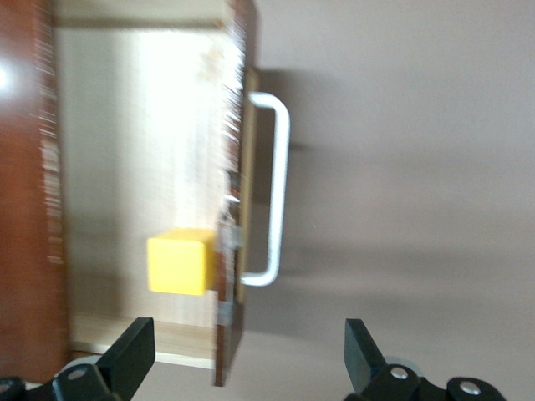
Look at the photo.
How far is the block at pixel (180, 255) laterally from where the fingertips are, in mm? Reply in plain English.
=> Taken left-right from the claw, the block at pixel (180, 255) is located 67 mm to the left.
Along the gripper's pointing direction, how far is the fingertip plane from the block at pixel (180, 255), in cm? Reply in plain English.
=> Ignoring sideways offset, the block at pixel (180, 255) is ahead of the fingertips along the gripper's pointing direction by 11.5 cm.
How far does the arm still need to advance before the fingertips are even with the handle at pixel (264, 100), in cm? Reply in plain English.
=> Measured along the approach axis, the fingertips are short of the handle at pixel (264, 100) by 11.5 cm.
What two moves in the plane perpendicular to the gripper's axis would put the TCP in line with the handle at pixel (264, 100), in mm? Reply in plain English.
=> The in-plane displacement from the gripper axis to the handle at pixel (264, 100) amounts to 6 mm to the right and 138 mm up.
